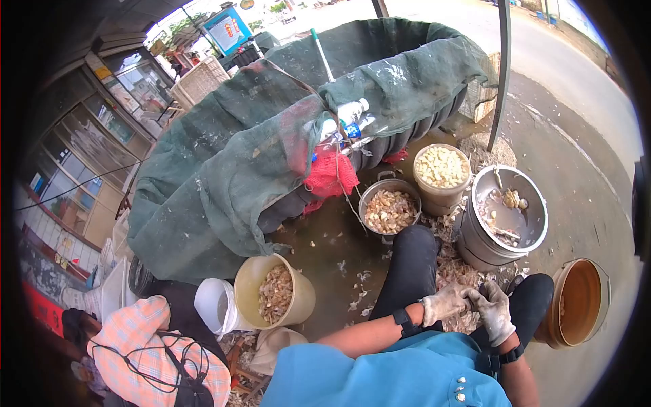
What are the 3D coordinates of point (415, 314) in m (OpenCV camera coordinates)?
(0.157, 0.202, 0.334)

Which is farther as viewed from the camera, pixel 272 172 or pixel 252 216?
pixel 272 172

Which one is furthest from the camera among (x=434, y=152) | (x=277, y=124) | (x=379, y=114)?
(x=434, y=152)

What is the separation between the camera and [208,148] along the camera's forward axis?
1.355m

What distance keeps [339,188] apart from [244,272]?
0.593 metres

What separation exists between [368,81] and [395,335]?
637 millimetres

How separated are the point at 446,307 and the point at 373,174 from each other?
90.5 centimetres

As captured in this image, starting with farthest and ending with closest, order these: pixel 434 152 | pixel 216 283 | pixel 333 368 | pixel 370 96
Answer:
pixel 216 283 > pixel 434 152 > pixel 370 96 > pixel 333 368

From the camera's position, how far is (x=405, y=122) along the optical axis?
1.946 feet

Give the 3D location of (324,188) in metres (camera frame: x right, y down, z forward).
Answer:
(-0.025, -0.056, 0.621)

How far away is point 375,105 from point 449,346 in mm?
674

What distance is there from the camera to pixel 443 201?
80.3 cm

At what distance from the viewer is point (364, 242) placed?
3.332ft

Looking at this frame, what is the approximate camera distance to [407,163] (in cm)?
114.9

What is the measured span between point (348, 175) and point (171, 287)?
2.959 ft

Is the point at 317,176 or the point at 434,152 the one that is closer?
the point at 317,176

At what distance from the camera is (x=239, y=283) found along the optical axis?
2.693ft

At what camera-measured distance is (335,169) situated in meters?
0.567

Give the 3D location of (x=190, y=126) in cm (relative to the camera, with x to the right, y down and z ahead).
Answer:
(-105.0, -59.8, 118.8)

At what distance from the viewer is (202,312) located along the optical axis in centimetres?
76.8

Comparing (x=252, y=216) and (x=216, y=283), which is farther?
(x=216, y=283)

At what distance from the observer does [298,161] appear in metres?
0.508

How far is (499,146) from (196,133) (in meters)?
2.098
